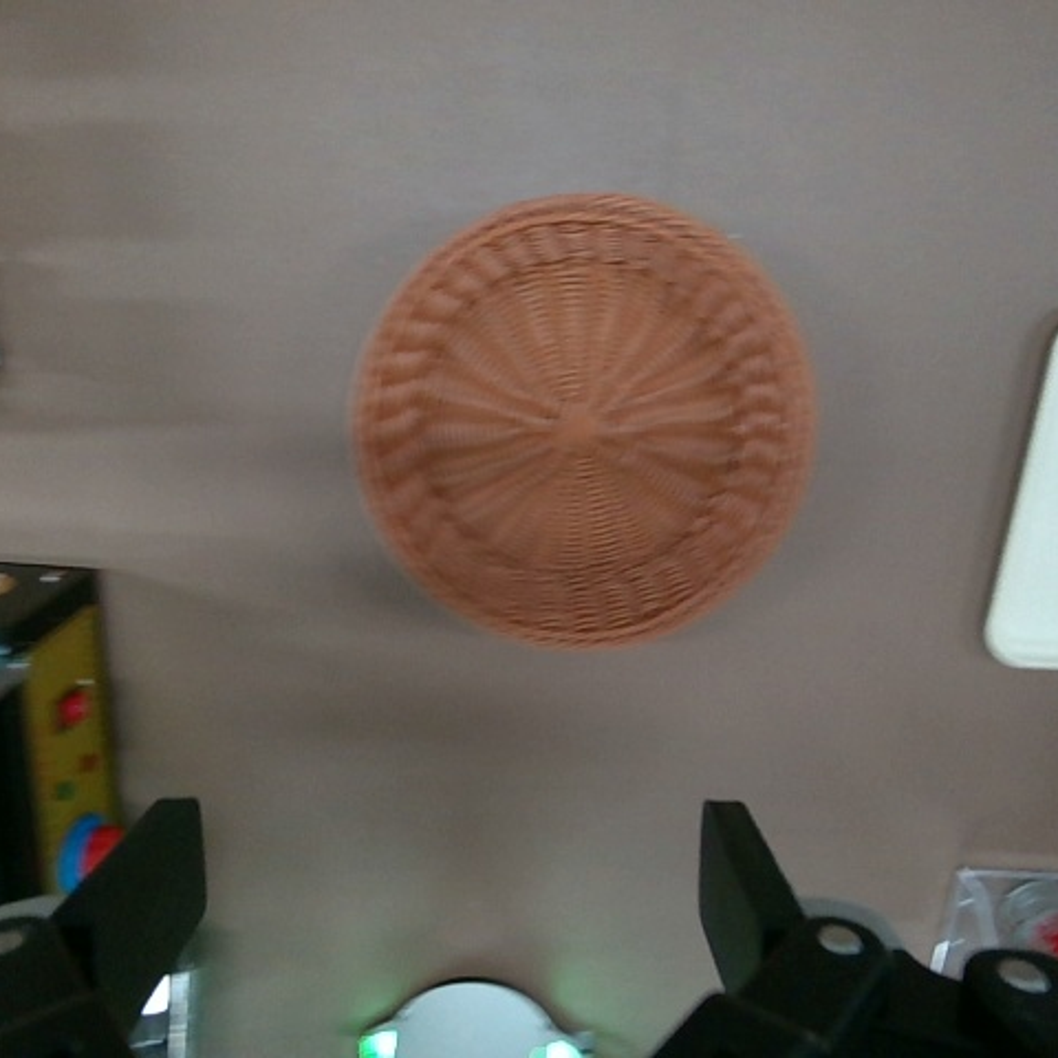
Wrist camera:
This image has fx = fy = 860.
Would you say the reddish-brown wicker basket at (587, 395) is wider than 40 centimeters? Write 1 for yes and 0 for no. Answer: 0
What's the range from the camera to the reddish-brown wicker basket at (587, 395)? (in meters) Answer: 0.58
